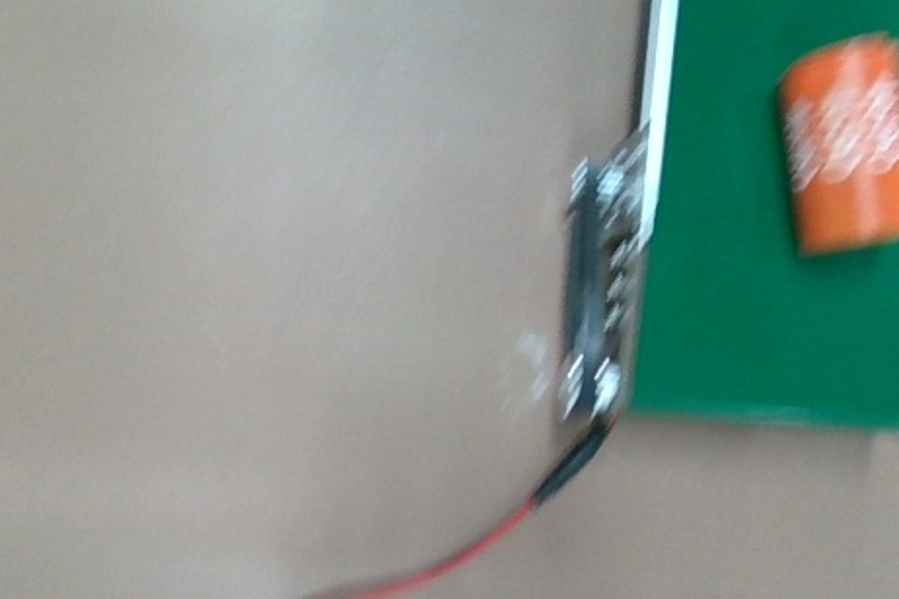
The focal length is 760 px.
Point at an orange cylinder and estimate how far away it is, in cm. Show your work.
Position in the image: (847, 92)
Opposite edges: (837, 45), (863, 245)
Apparent size = √((863 - 837)² + (245 - 45)²) = 202 px
Real size ≈ 8.8 cm
Distance = focal length × real size / apparent size = 760 × 8.8 / 202 = 33.1 cm
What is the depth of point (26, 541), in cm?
40.0
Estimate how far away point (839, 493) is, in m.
0.43
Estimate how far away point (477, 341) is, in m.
0.41
